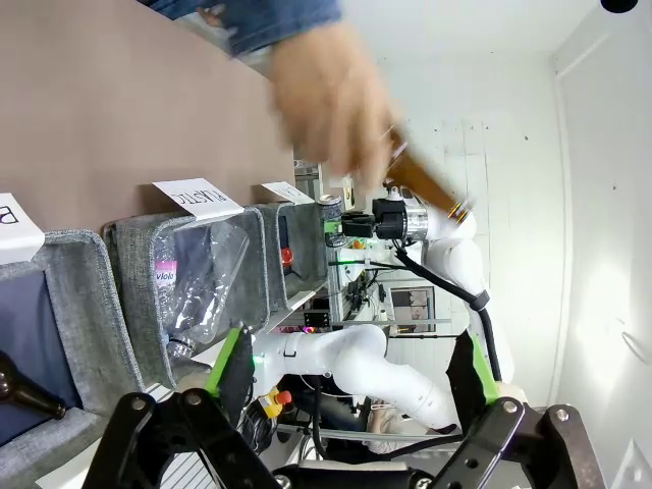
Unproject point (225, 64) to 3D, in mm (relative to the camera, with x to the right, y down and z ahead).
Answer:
(-216, -399, 708)

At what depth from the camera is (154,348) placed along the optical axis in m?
0.41

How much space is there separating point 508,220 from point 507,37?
1.62 meters

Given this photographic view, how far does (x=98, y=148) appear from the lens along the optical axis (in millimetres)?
413

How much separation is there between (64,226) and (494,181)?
3.31 m

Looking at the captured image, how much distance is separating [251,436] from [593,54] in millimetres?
3041

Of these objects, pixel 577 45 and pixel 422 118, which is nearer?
pixel 577 45

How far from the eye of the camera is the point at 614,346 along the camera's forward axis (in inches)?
77.01

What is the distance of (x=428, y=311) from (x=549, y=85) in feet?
7.71

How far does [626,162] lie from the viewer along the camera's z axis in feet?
5.81

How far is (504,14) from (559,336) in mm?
2876

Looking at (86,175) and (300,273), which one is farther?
(300,273)

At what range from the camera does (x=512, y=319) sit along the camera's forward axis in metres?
3.16

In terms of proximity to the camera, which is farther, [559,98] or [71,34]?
[559,98]

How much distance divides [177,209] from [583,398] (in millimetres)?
3252

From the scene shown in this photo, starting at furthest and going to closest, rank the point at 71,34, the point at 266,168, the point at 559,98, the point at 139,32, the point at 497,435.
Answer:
the point at 559,98 → the point at 266,168 → the point at 139,32 → the point at 71,34 → the point at 497,435

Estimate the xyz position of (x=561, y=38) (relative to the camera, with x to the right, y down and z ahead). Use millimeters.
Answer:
(1914, -1718, 2201)

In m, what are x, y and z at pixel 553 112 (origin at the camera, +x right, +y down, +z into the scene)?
(2.071, -1.248, 2.750)

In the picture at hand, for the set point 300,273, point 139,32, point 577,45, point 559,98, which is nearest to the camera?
point 139,32

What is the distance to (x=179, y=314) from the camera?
0.54 m

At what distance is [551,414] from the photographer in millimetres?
86

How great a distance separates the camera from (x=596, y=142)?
215.3 cm

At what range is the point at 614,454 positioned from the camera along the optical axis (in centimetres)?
167.1
